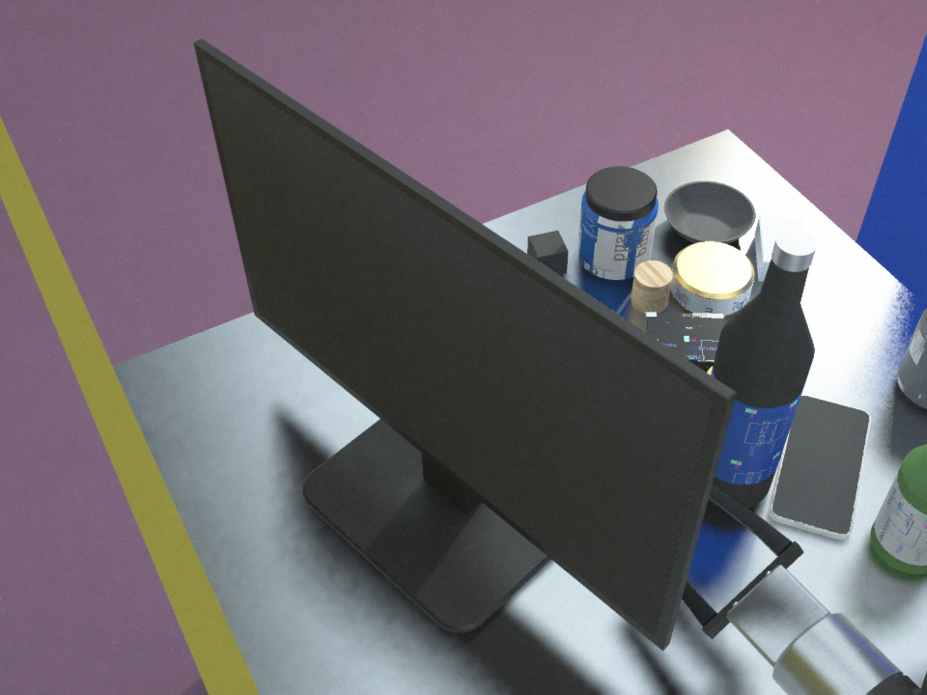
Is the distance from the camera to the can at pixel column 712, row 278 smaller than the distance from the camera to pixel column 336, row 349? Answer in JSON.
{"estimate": false}
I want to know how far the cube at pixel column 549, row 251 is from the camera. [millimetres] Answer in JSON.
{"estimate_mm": 1214}
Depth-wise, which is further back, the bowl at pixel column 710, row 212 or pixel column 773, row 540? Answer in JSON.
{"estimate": "bowl at pixel column 710, row 212"}
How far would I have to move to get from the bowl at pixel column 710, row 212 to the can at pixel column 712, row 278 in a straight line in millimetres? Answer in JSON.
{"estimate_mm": 140}
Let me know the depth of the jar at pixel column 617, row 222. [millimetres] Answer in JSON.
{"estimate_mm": 1168}
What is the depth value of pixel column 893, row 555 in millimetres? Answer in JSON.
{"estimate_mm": 987}
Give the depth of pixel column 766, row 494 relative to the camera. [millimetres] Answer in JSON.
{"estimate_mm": 1045}
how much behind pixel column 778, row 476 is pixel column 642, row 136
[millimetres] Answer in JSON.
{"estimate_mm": 1454}
